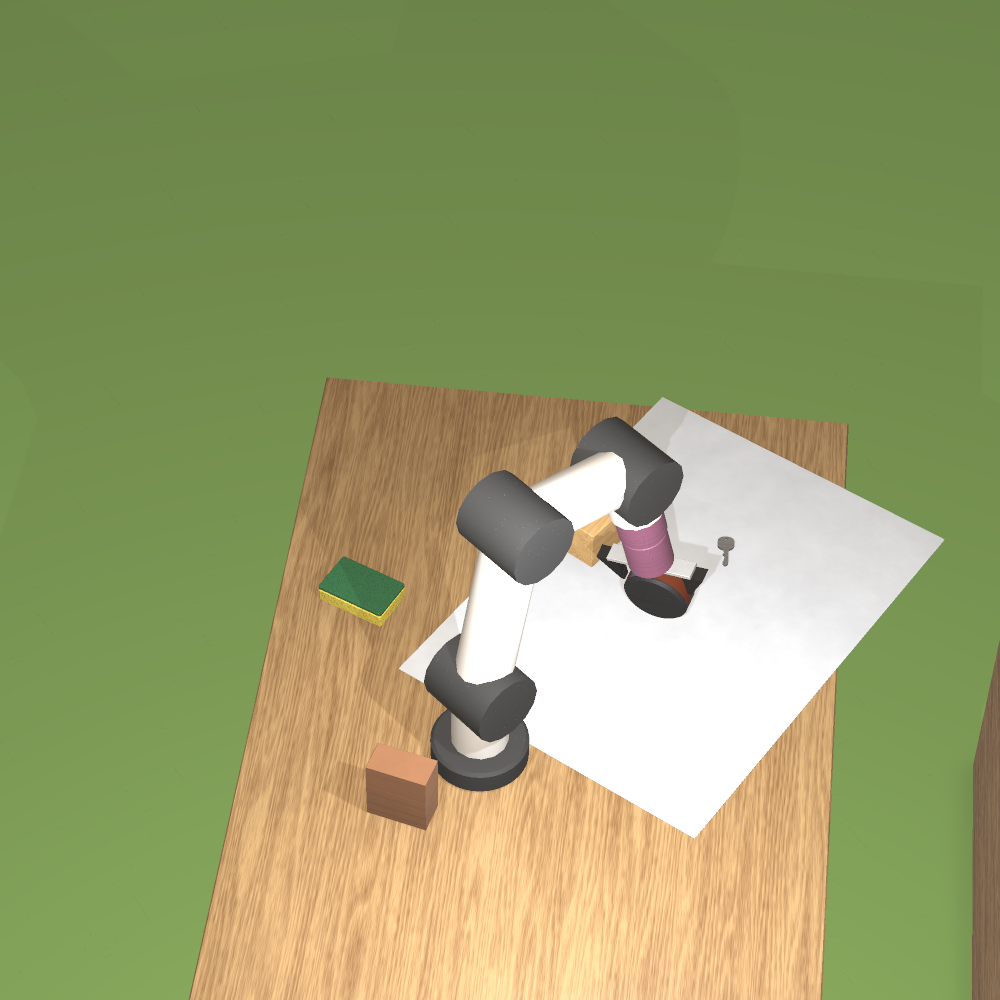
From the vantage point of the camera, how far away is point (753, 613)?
3721 millimetres

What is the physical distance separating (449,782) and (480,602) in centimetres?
28.9

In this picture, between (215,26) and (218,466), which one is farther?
(215,26)

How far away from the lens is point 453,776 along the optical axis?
3.510 meters

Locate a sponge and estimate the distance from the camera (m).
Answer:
(361,591), 3.705 m

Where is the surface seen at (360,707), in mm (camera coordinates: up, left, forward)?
(-258, 174, 3610)

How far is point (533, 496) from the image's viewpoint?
129.51 inches

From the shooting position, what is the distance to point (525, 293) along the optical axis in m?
5.198

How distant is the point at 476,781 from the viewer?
3.503 metres

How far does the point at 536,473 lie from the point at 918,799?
3.107 ft

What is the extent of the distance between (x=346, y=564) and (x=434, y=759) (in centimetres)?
33.3

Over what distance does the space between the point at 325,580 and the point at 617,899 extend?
0.597 meters

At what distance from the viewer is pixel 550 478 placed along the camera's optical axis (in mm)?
3351

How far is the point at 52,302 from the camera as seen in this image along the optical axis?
16.957ft

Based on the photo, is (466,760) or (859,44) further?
(859,44)

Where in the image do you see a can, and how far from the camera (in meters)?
(658, 595), 3.614 meters

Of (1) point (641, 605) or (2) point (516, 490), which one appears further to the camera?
(1) point (641, 605)

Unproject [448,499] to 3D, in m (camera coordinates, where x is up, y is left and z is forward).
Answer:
(0.001, 0.068, 3.852)

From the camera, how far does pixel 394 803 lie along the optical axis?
346.5cm
